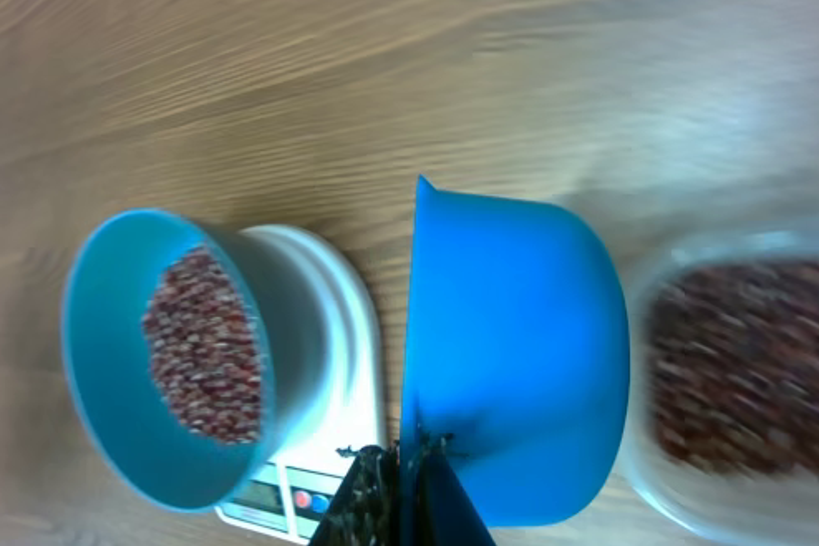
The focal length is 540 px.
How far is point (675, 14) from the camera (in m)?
0.251
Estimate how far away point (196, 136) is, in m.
0.402
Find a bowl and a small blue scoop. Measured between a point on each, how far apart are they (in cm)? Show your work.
Bowl: at (184, 470), depth ≈ 32.6 cm
Small blue scoop: at (516, 339), depth ≈ 10.1 cm
Gap in the image plane ≈ 19.1 cm
Depth gap = 32.6 − 10.1 = 22.5 cm
Total distance = √(gap in the image plane² + depth gap²) = √(19.1² + 22.5²) = 29.5 cm
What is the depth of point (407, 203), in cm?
32.6
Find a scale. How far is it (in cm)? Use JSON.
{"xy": [277, 507], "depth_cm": 37.9}
